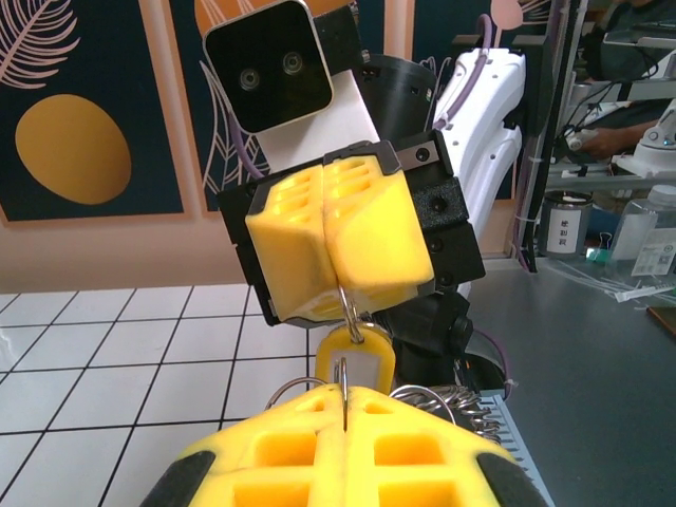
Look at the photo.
Range to point (565, 66), in cm? Number only. -> 61.0
I want to know how far point (577, 338) is from the camera. Answer in cm. Number only. -> 58.6
How far is point (214, 225) from me, looking through this camera, in cm? Number only. -> 75.3
From this vantage point, how far off is point (559, 320), in cm? Number only. -> 62.2
